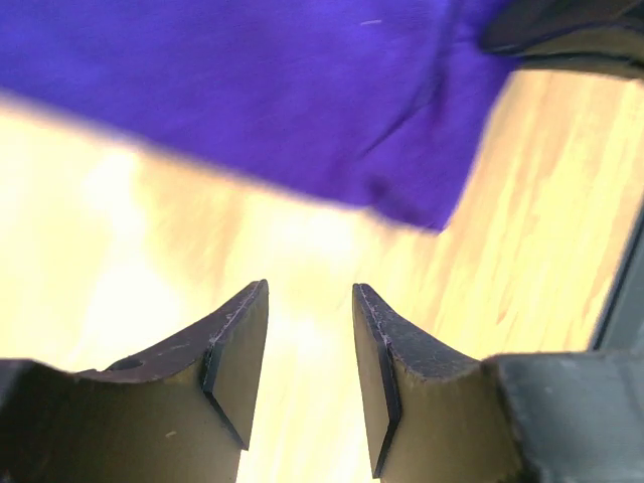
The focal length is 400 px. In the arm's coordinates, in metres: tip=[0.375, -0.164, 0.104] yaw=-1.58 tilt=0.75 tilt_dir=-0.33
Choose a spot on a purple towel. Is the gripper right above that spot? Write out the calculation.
Purple towel: pixel (356, 101)
Going straight down, the gripper lands at: (272, 247)
Offset right in the image ≈ 0.050 m
Offset up in the image ≈ 0.083 m
Image right, in the arm's axes = (cos(yaw), sin(yaw)) = (cos(-1.58), sin(-1.58)) = (-0.009, -1.000)
Image up, in the arm's axes = (-sin(yaw), cos(yaw)) = (1.000, -0.009)
Move = offset right × image right + offset up × image up = 0.050 × (-0.009, -1.000) + 0.083 × (1.000, -0.009) = (0.083, -0.051) m
Target = tip + move = (0.375, -0.164) + (0.083, -0.051) = (0.458, -0.215) m
Length of the move = √(0.083² + (-0.051)²) = 0.097 m
Lined up (within 0.02 m)? 0.097 ≥ 0.02, so no
